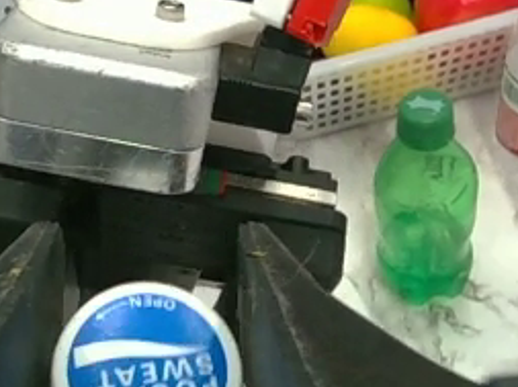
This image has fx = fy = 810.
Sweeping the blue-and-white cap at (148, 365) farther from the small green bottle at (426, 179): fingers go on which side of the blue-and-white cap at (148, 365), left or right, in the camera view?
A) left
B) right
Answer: B) right
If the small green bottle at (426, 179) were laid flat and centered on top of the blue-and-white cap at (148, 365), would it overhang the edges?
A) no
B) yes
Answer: B) yes
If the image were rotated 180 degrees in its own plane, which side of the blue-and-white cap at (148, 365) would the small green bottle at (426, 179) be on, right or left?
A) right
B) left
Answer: B) left
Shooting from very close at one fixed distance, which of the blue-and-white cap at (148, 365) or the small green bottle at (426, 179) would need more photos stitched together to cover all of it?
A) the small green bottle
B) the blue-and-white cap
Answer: A) the small green bottle
